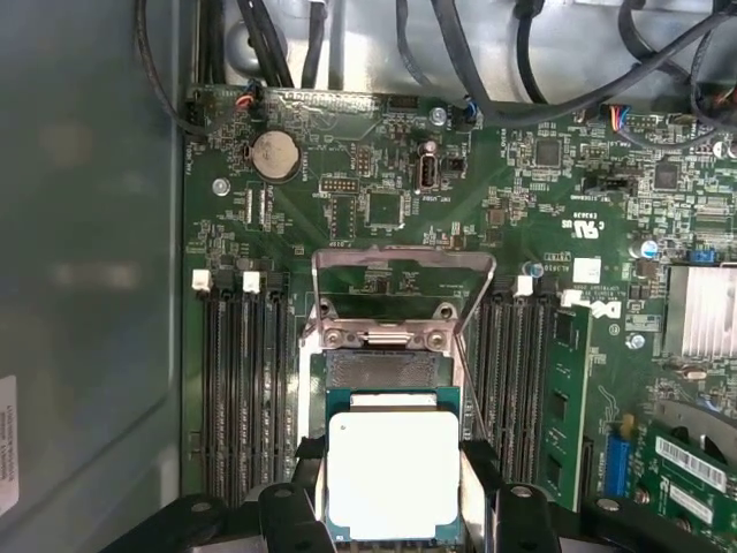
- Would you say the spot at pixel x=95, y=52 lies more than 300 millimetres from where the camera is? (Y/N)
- N
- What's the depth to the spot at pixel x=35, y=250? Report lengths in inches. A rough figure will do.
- 4 inches from the camera.
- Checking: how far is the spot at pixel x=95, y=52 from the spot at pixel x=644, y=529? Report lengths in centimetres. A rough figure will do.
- It comes to 18 centimetres.
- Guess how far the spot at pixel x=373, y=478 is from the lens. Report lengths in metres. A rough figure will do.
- About 0.14 metres from the camera.
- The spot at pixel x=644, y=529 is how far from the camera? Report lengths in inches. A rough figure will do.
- Roughly 4 inches from the viewpoint.
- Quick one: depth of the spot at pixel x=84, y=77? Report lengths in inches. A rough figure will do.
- Somewhere near 5 inches.
